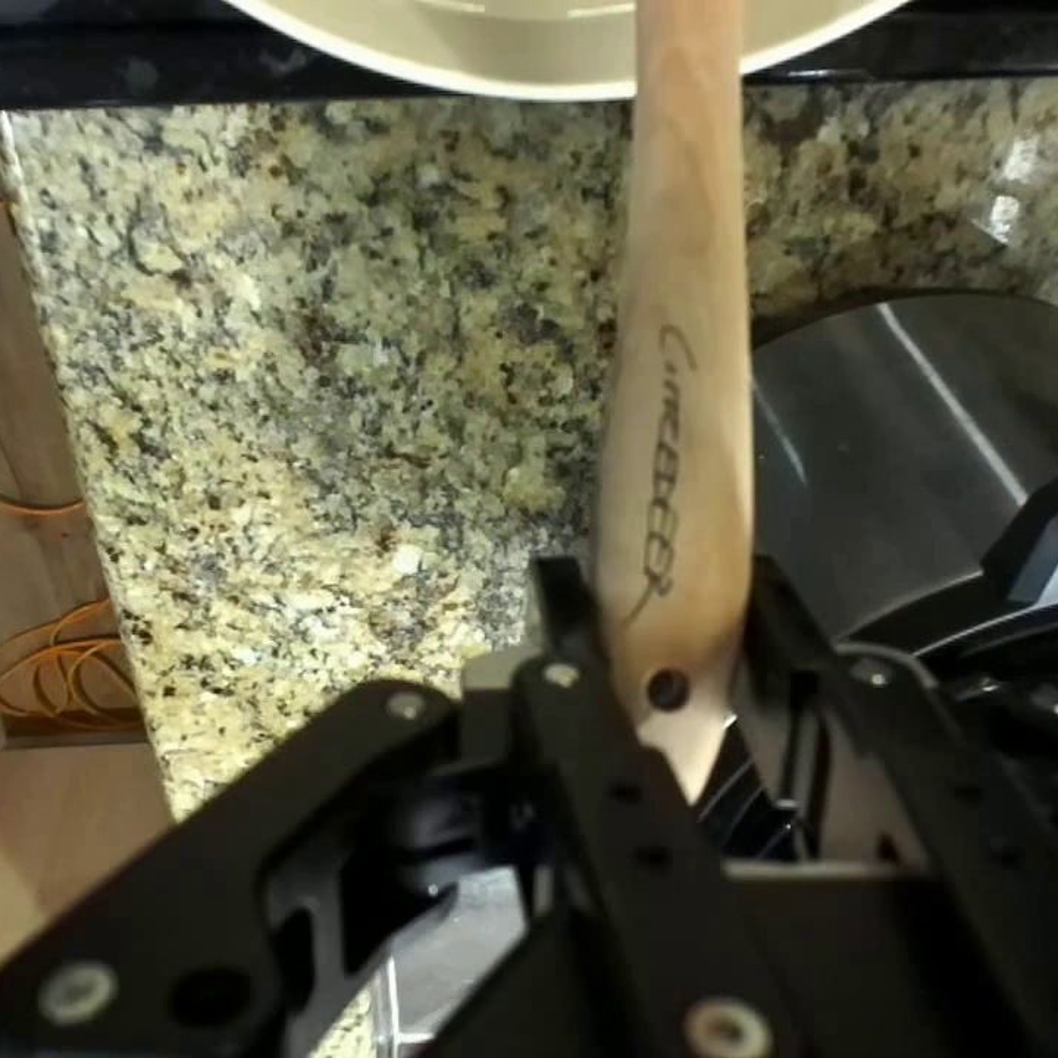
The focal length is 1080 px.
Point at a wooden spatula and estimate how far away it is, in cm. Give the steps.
Position in the image: (682, 369)
Endpoints: (609, 395), (751, 402)
Size in pixels = sqrt((751 - 609)^2 + (402 - 395)^2) = 142 px
True size ≈ 2.1 cm
Depth = focal length * true size / size in pixels = 1080 * 2.1 / 142 = 16.0 cm
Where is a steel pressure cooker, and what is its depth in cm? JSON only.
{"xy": [875, 441], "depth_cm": 31.8}
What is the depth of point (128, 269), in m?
0.390
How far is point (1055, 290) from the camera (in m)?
0.418
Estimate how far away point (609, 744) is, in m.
0.107
